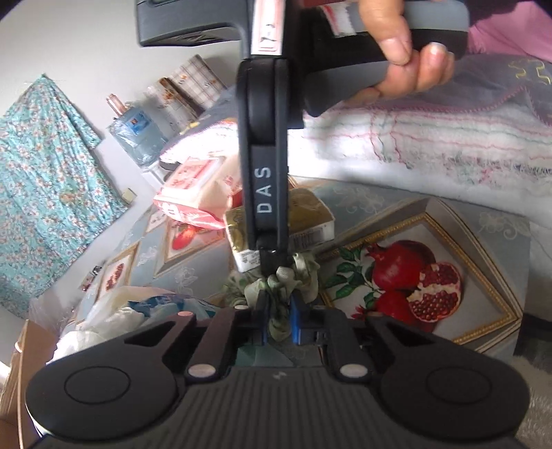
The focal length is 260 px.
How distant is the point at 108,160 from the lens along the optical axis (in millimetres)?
1345

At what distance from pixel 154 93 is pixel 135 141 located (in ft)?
1.110

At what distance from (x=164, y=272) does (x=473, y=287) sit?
13.28 inches

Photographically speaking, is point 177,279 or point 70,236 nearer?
point 177,279

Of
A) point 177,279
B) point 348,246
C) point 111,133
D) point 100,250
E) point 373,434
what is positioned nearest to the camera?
point 373,434

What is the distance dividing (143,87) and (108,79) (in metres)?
0.261

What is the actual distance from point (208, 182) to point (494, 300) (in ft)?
1.006

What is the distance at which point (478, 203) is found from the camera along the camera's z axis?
15.2cm

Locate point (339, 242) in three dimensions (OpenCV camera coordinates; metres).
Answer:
(0.046, 0.005, 0.198)

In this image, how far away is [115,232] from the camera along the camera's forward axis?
4.860ft

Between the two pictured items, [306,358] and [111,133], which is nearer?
[306,358]

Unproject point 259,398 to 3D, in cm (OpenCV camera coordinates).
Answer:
(-0.5, 3.7, 5.1)

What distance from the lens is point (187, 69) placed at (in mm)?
1315

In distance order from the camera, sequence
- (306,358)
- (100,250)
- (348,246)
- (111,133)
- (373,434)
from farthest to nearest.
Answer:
(100,250)
(111,133)
(348,246)
(306,358)
(373,434)

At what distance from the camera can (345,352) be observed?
0.225 ft

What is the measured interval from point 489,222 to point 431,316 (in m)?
0.085

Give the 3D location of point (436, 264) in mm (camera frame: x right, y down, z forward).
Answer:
(104, 19, 147)

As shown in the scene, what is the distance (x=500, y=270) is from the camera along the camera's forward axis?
12.0 cm

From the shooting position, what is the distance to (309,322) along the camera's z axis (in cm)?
10.2

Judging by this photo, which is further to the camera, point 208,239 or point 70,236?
point 70,236

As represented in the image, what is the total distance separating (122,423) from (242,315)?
6.8cm

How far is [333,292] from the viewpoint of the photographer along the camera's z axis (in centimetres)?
17.6

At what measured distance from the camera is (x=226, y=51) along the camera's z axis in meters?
1.587
